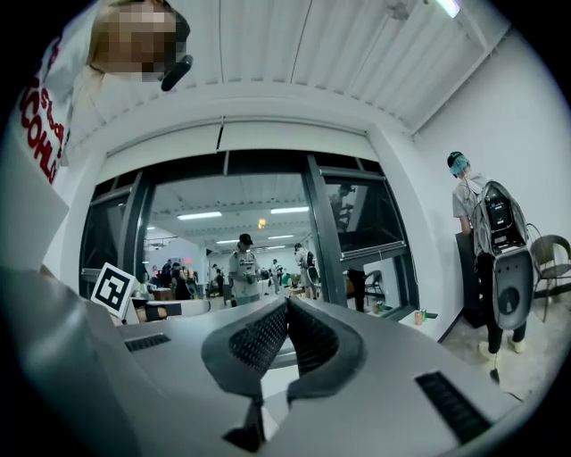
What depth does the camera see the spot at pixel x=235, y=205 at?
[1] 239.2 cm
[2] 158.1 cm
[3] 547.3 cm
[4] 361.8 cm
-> [4]
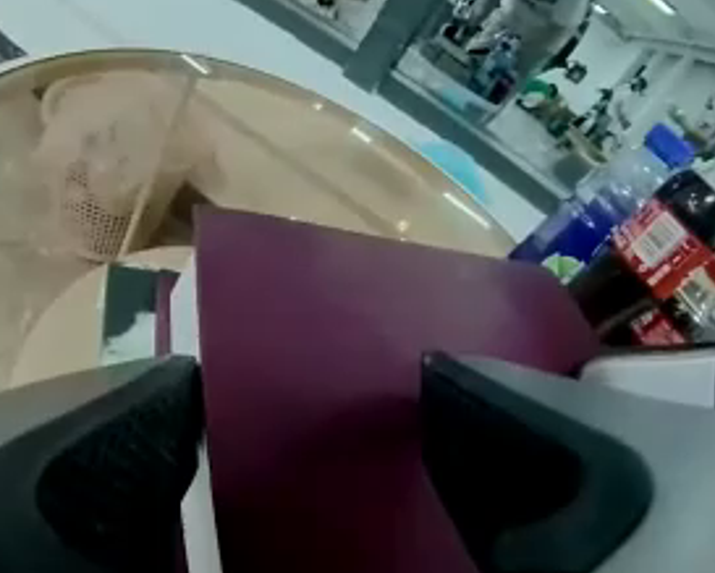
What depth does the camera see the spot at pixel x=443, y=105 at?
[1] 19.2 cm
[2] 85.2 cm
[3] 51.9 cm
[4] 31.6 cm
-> [2]
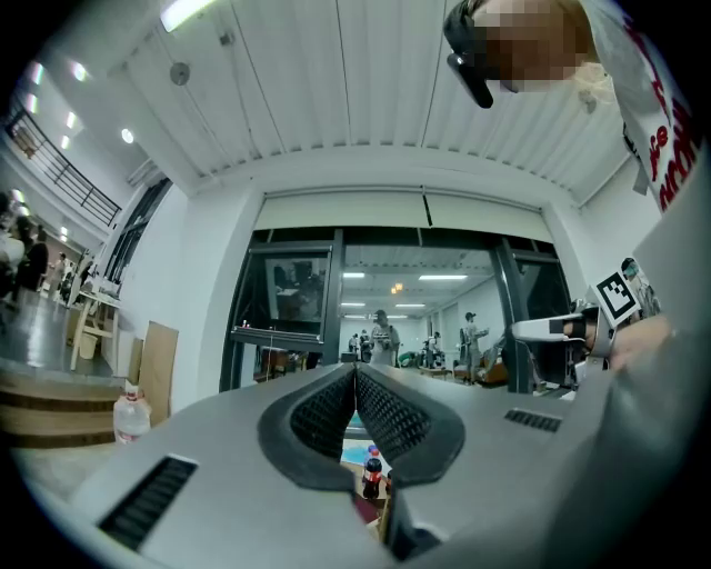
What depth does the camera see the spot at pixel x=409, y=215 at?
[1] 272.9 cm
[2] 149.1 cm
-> [2]
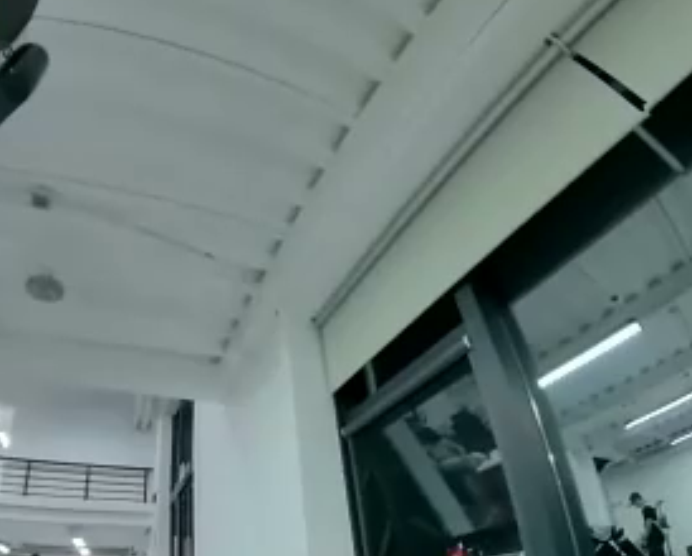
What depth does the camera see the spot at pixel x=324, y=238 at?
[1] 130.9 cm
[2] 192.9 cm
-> [2]
